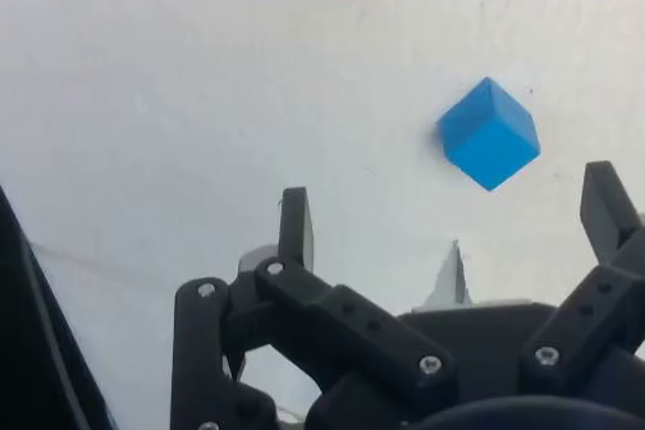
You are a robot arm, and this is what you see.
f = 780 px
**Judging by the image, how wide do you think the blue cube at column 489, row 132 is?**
Roughly 68 mm.

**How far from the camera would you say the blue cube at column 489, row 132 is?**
Roughly 539 mm.

